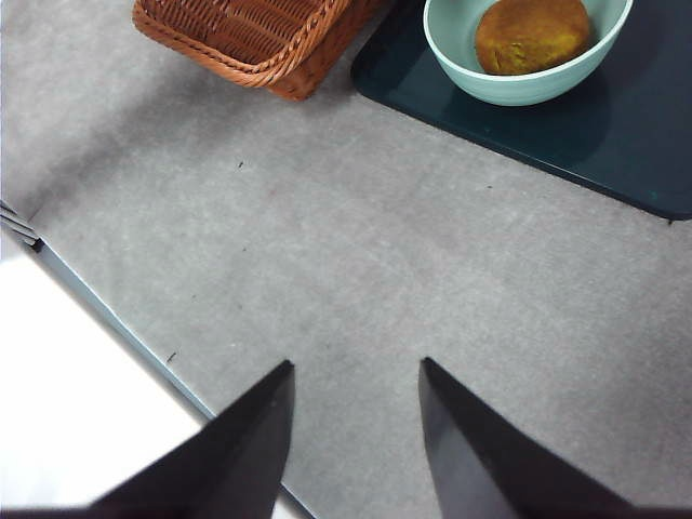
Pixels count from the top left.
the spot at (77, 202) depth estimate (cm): 43.6
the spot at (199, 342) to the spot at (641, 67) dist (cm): 34.8
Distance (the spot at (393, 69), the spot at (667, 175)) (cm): 20.5
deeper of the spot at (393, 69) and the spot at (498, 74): spot at (393, 69)
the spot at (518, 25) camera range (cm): 30.4
